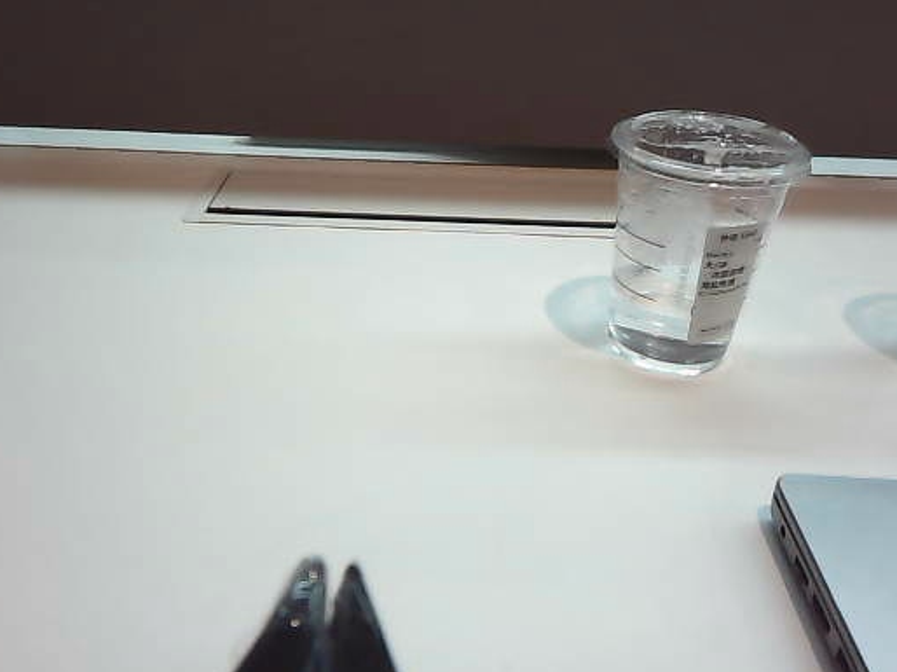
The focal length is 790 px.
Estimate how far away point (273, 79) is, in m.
0.694
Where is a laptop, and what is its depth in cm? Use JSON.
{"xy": [875, 571], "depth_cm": 28.8}
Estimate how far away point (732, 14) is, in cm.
65.3
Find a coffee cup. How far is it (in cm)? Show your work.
Location: (700, 250)
Edges: (705, 371), (711, 114)
Size in pixels = √((711 − 705)² + (371 − 114)²) = 257 px
Physical size ≈ 13.8 cm
Distance = focal length × physical size ÷ size in pixels = 790 × 13.8 ÷ 257 = 42.4 cm
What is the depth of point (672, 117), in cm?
42.9
